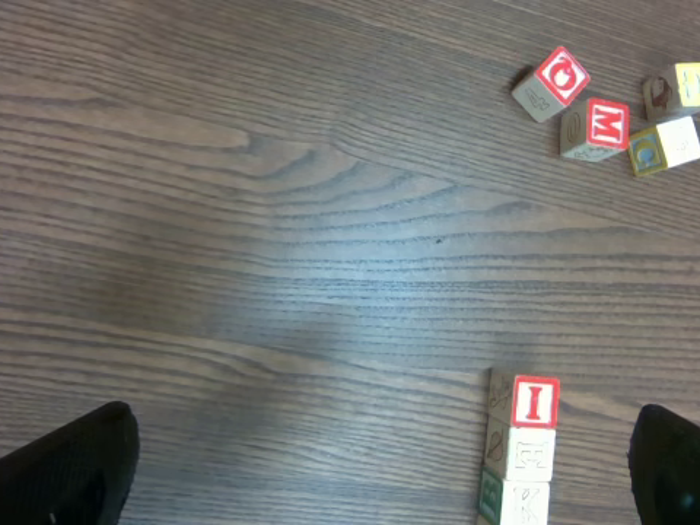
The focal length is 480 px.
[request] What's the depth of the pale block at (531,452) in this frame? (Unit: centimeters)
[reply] 26.9 centimeters from the camera.
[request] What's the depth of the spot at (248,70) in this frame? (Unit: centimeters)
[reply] 28.7 centimeters from the camera.
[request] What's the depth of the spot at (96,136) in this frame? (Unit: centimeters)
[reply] 27.0 centimeters from the camera.
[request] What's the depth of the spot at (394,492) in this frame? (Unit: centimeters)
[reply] 28.4 centimeters from the camera.
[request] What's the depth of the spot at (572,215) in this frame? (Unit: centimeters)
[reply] 31.7 centimeters from the camera.
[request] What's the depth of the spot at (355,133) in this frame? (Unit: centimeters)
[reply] 29.5 centimeters from the camera.
